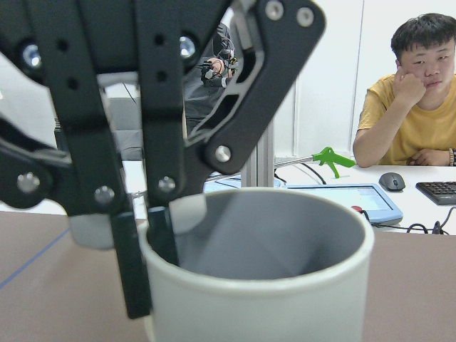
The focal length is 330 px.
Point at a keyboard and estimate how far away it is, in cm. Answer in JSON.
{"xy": [440, 192], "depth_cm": 99.1}
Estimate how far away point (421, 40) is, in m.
1.059
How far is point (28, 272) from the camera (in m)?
0.563
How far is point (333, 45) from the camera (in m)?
2.268
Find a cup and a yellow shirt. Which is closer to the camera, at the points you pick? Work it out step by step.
Cup: at (273, 268), depth: about 14.6 cm
Yellow shirt: at (425, 128), depth: about 127.0 cm
Comparison: 14.6 < 127.0
Closer to the camera: cup
